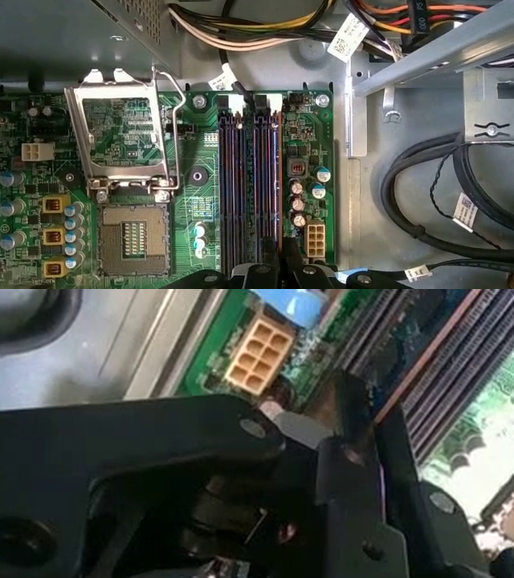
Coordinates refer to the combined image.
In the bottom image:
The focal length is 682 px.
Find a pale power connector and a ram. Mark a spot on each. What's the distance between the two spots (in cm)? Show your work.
Pale power connector: at (262, 350), depth ≈ 16.2 cm
Ram: at (458, 289), depth ≈ 16.0 cm
Gap in the image plane ≈ 4.8 cm
Depth gap = 16.2 - 16.0 = 0.2 cm
Distance = √(gap in the image plane² + depth gap²) = √(4.8² + 0.2²) = 4.8 cm
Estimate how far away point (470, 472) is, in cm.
19.4
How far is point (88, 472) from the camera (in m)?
0.083
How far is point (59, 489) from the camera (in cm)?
7.8
